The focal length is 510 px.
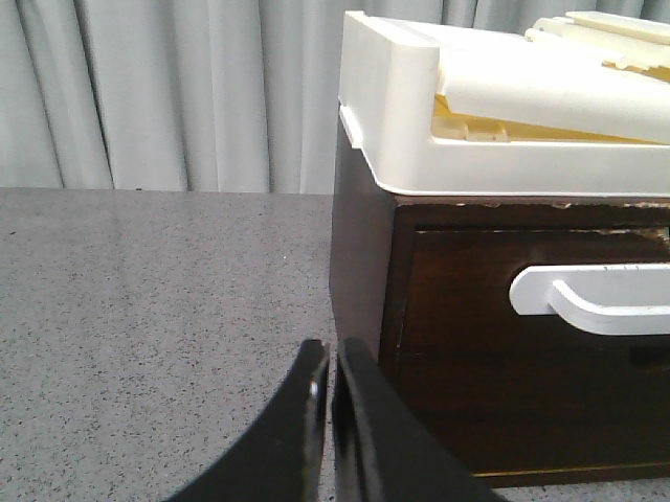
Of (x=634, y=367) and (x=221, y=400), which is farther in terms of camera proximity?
(x=221, y=400)

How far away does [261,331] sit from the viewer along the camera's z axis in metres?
0.488

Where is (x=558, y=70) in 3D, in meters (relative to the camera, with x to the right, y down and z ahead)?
(0.106, -0.076, 0.248)

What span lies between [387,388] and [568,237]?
209 millimetres

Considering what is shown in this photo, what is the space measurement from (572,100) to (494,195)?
5.6 cm

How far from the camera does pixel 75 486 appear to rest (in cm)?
33.7

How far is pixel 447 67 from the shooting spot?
23.6cm

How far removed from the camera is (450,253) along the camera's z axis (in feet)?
0.865

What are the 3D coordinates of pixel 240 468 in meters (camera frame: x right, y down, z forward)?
(-0.012, 0.030, 0.067)

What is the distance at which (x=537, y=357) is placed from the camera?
0.299 meters

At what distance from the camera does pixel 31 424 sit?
1.246 ft

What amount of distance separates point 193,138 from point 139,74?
0.108m

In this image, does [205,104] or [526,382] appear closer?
[526,382]

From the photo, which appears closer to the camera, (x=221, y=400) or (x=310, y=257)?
(x=221, y=400)

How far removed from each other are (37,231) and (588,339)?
61.4cm

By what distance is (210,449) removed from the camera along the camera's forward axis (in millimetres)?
368

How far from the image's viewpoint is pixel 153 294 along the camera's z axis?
533 mm

